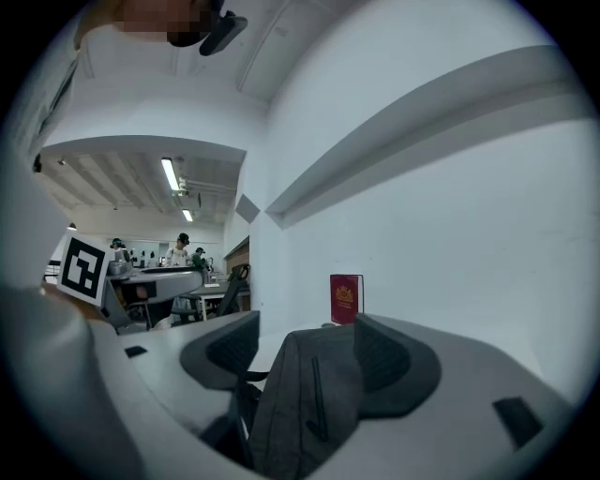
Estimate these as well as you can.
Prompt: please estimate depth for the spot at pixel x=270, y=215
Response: approx. 117.6 centimeters

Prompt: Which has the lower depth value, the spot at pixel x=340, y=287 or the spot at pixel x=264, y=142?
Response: the spot at pixel x=340, y=287

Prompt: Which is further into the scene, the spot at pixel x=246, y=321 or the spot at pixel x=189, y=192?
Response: the spot at pixel x=189, y=192

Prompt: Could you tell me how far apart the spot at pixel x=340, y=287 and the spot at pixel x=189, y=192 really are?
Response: approx. 393.9 centimeters

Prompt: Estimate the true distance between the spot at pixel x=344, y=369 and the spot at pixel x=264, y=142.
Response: approx. 179.4 centimeters

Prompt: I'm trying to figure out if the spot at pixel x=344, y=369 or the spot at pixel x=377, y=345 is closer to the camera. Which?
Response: the spot at pixel x=377, y=345

